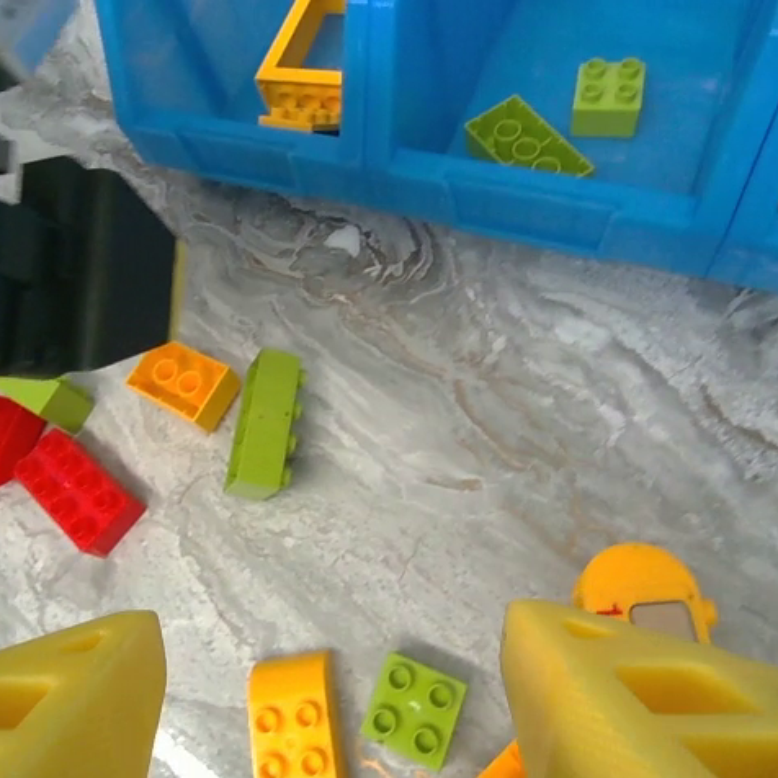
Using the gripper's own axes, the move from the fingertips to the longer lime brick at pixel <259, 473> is 28mm left, 75mm down and 163mm forward.
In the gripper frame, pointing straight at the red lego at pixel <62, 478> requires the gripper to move down.
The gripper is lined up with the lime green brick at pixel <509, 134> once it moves 96mm right and 53mm up.
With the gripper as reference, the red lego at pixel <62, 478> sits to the left.
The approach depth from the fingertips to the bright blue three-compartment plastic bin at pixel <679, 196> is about 186mm.
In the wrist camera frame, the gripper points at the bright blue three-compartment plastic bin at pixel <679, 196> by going up.
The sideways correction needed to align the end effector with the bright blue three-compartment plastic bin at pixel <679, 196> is 138mm right.
